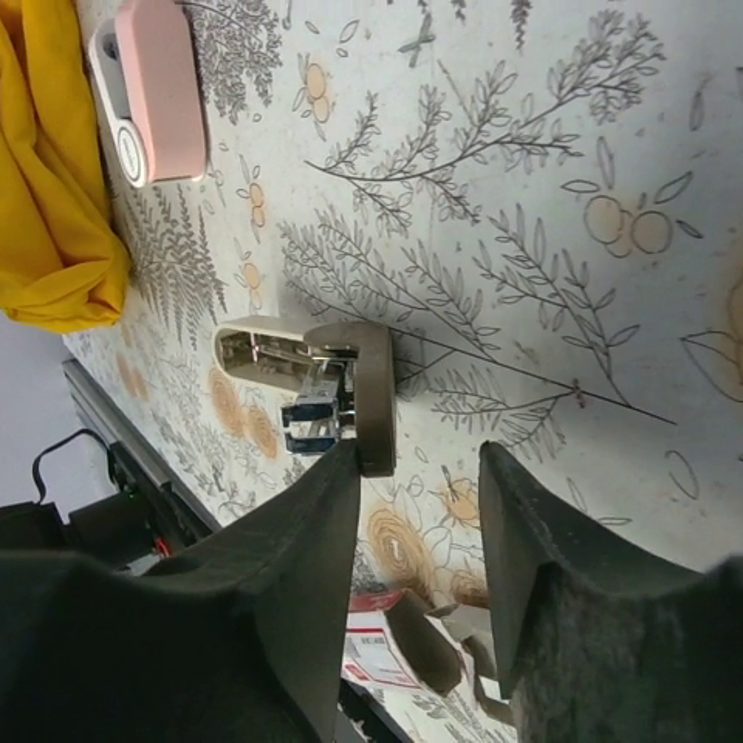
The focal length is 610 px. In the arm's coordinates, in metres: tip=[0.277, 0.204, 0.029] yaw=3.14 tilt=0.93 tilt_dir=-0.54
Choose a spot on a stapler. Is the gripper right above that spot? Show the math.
Stapler: at (143, 62)
Where the gripper would land: (492, 419)
Offset right in the picture ≈ -0.155 m
Offset up in the picture ≈ 0.091 m
Picture right, in the arm's axes = (cos(yaw), sin(yaw)) = (cos(3.14), sin(3.14)) = (-1.000, 0.002)
Picture up, in the arm's axes = (-sin(yaw), cos(yaw)) = (-0.002, -1.000)
Move = offset right * picture right + offset up * picture up = -0.155 * (-1.000, 0.002) + 0.091 * (-0.002, -1.000) = (0.155, -0.091) m
New position = tip + move = (0.277, 0.204) + (0.155, -0.091) = (0.432, 0.113) m
Distance to move = sqrt(0.155^2 + (-0.091)^2) = 0.180 m
Lined up (within 0.02 m)? 0.180 >= 0.02, so no
